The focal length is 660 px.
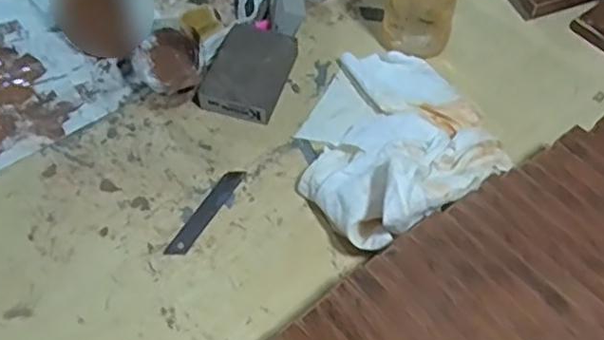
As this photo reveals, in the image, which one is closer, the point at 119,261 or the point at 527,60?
the point at 119,261

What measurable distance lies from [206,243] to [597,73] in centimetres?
43.7

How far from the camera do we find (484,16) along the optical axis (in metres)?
0.73

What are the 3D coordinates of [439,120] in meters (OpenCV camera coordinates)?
(0.129, -0.047, 0.616)

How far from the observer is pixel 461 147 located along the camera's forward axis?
22.05 inches

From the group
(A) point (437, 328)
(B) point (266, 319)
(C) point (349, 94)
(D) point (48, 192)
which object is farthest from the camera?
(C) point (349, 94)

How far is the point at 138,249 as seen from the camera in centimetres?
56.5

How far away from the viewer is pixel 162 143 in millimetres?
621

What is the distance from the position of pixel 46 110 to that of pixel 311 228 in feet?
0.95

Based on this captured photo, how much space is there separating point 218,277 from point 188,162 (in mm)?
119

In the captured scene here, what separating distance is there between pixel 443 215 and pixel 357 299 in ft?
0.32

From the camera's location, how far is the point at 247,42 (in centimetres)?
67.7

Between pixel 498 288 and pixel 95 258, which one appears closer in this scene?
pixel 498 288

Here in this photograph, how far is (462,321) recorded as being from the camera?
1.515ft

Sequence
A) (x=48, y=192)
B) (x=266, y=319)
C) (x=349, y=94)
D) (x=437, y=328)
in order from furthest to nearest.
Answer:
1. (x=349, y=94)
2. (x=48, y=192)
3. (x=266, y=319)
4. (x=437, y=328)

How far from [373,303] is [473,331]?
0.07 metres

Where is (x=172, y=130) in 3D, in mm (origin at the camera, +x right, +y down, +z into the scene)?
(-122, -37, 635)

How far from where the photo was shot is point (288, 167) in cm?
61.2

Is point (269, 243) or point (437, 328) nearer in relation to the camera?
point (437, 328)

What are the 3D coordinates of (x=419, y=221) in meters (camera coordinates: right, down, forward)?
(0.092, 0.041, 0.518)

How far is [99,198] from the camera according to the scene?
595 millimetres

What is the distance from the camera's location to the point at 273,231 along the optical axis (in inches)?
22.64

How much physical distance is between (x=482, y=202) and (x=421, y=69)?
201 mm
